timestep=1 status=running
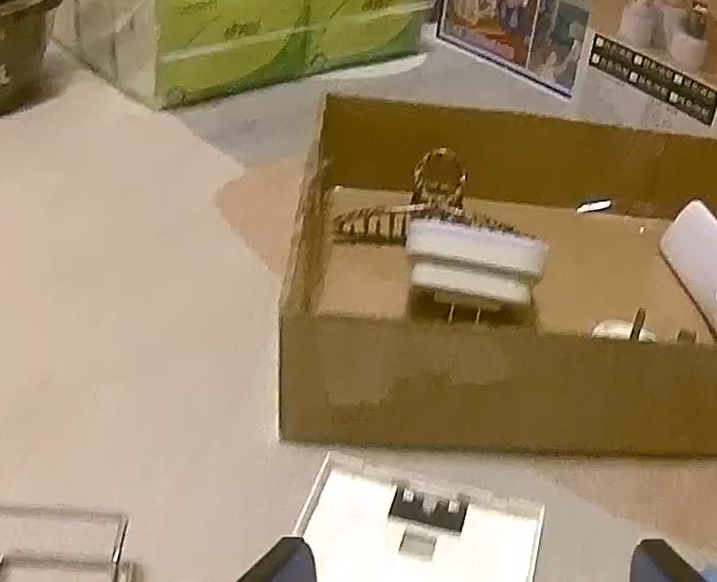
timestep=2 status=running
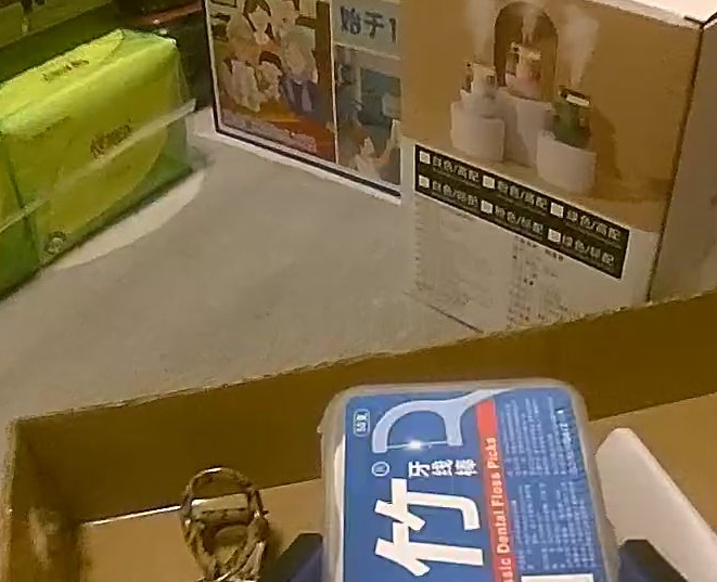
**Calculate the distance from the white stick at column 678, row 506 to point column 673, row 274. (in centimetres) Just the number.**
11.0

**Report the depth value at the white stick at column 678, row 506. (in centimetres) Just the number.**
26.0

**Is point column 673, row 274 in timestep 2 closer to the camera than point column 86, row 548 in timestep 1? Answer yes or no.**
No

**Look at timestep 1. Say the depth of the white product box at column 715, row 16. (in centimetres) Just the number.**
44.5

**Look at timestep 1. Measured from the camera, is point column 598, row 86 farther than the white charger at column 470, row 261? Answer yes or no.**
Yes

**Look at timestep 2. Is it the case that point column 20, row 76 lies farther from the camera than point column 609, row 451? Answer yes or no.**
Yes

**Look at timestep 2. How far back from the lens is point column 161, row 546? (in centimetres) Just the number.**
29.8

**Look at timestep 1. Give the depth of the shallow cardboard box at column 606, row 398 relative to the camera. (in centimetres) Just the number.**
30.2

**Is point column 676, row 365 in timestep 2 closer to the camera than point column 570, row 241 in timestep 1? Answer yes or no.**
Yes

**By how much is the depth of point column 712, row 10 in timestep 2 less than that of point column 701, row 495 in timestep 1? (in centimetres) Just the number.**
5.8

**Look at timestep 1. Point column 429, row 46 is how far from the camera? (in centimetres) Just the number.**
73.2

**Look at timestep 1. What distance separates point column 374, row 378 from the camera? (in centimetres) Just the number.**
30.0

